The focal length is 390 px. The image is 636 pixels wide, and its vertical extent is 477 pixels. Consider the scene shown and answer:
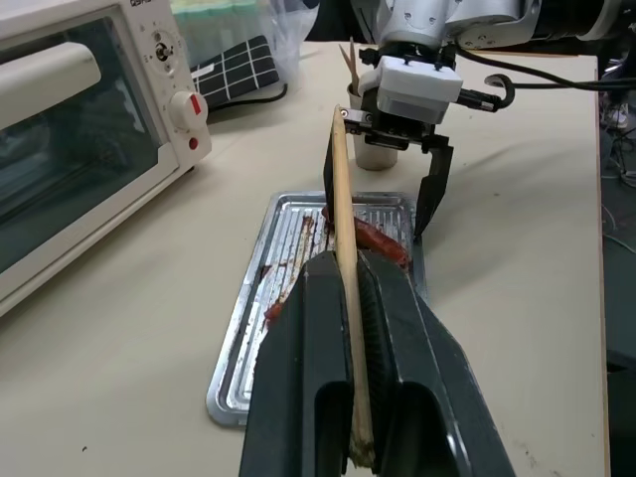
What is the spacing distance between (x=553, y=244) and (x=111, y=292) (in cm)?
35.8

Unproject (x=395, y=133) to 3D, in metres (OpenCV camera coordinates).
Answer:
(0.065, -0.086, 0.313)

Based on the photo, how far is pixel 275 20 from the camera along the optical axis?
59.8cm

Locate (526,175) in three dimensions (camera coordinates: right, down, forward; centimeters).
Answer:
(21.1, -6.4, 38.4)

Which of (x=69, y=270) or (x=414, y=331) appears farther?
(x=69, y=270)

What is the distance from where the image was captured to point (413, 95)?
26.4cm

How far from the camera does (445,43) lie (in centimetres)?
29.6

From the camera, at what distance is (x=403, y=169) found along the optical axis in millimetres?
412

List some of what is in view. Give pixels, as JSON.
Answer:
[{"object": "cup", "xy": [370, 149]}]

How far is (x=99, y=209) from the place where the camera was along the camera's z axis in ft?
1.07

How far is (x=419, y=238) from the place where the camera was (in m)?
0.32

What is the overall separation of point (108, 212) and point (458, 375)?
338 millimetres

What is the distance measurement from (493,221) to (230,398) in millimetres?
256

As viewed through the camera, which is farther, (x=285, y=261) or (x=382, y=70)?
(x=285, y=261)

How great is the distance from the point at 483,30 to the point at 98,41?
0.30m

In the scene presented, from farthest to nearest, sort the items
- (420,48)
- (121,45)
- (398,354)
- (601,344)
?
1. (121,45)
2. (420,48)
3. (601,344)
4. (398,354)

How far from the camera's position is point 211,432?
221 millimetres

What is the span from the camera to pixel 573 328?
0.828 feet
